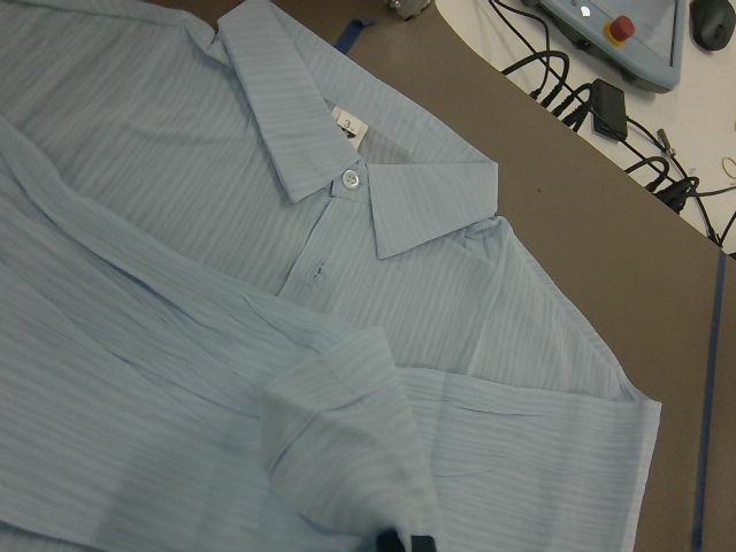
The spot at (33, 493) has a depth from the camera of 221 millimetres.
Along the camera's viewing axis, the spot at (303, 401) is 220 millimetres out.
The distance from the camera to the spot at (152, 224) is 276 millimetres.
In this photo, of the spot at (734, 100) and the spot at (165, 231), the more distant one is the spot at (734, 100).
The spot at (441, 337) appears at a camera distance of 338 millimetres.
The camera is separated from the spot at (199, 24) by 317 millimetres.
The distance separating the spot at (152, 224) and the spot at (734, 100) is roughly 921 millimetres.
